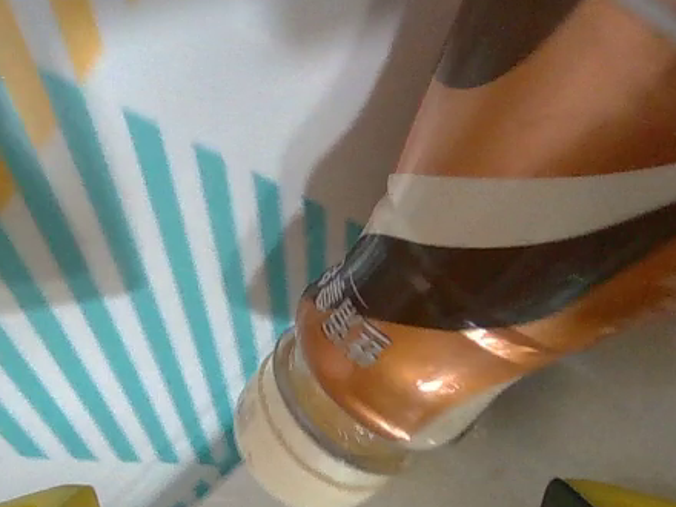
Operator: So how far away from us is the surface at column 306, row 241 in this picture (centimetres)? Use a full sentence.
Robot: The camera is separated from the surface at column 306, row 241 by 12.0 centimetres.
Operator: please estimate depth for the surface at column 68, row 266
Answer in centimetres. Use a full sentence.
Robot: The z-distance from the camera to the surface at column 68, row 266 is 9.9 centimetres.
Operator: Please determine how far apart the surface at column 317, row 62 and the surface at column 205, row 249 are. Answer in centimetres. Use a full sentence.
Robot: The surface at column 205, row 249 lies at a distance from the surface at column 317, row 62 of about 3.9 centimetres.
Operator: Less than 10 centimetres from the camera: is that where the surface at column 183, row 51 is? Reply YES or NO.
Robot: YES
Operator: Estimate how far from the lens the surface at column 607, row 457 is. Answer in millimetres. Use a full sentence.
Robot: The estimated depth of the surface at column 607, row 457 from the camera is 98 millimetres.
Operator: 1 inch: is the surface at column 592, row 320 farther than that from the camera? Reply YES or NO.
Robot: YES
